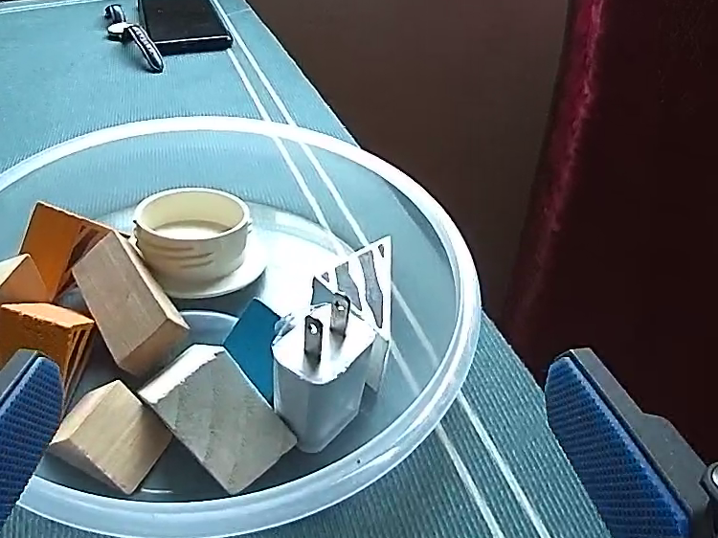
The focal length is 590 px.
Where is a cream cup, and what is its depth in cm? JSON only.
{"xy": [211, 250], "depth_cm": 23.3}
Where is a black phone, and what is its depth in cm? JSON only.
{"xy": [179, 20], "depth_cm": 53.9}
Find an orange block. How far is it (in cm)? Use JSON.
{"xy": [56, 331], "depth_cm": 18.9}
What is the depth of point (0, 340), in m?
0.187
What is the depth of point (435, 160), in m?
0.861
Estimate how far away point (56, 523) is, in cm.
15.5
